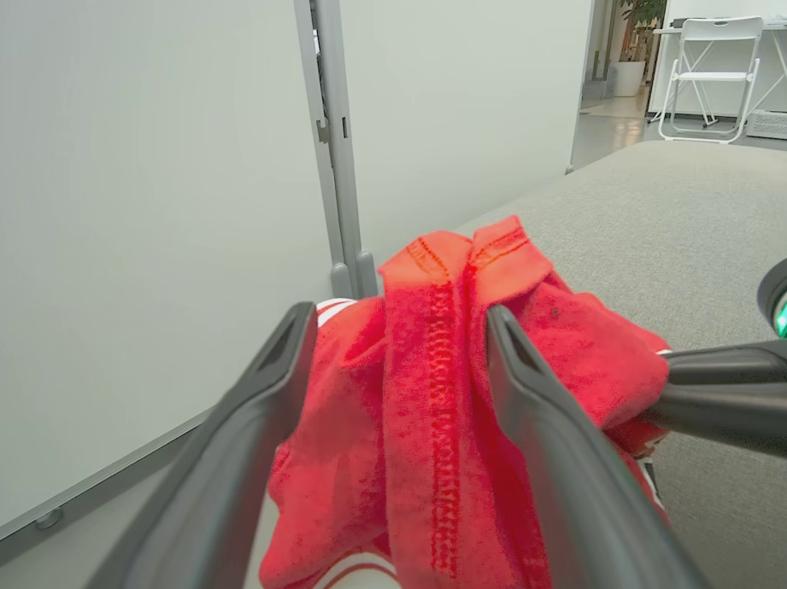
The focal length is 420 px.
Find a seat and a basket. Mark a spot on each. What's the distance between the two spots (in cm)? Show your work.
Seat: at (741, 28), depth ~ 233.5 cm
Basket: at (775, 125), depth ~ 250.8 cm
Gap in the image plane ~ 61.0 cm
Depth gap = 250.8 - 233.5 = 17.3 cm
Distance = sqrt(gap in the image plane**2 + depth gap**2) = sqrt(61.0**2 + 17.3**2) = 63.4 cm
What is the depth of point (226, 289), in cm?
64.9
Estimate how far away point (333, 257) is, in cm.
77.8
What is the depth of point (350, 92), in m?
0.694
